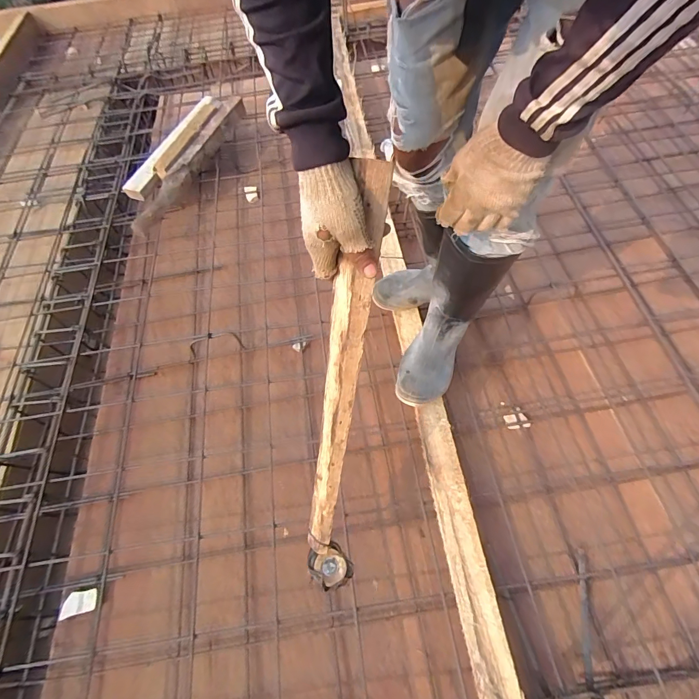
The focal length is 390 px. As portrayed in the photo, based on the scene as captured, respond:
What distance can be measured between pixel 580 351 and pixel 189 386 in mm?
989

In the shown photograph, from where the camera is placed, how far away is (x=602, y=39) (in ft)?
0.902

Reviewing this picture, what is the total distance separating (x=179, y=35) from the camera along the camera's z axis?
1967mm

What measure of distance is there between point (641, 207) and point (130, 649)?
5.585ft

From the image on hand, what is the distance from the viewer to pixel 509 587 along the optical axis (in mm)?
752

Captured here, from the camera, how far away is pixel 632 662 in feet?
2.279

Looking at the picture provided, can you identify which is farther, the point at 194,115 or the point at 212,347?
the point at 194,115

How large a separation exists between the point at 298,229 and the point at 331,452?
89.4cm

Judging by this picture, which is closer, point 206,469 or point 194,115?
point 206,469

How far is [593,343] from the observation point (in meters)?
1.005

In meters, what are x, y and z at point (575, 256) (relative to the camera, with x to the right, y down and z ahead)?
(0.641, -0.264, 1.099)

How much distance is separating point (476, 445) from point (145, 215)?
1157 millimetres

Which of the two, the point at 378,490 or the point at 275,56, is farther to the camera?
the point at 378,490

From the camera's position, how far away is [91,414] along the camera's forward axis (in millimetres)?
1011

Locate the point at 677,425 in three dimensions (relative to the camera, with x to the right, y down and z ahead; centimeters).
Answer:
(76.3, 17.5, 91.6)

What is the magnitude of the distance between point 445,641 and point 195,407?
2.358ft

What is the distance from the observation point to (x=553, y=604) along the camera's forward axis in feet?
2.464

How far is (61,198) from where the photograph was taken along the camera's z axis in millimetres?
1358

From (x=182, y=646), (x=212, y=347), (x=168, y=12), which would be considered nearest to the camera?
(x=182, y=646)

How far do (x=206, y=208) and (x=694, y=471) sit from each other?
4.988ft

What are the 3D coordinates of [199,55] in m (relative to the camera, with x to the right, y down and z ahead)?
(-0.729, -1.427, 1.839)

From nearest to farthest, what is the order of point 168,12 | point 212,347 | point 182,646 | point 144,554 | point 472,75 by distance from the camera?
point 472,75 < point 182,646 < point 144,554 < point 212,347 < point 168,12

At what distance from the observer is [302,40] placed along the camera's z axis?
0.345 m
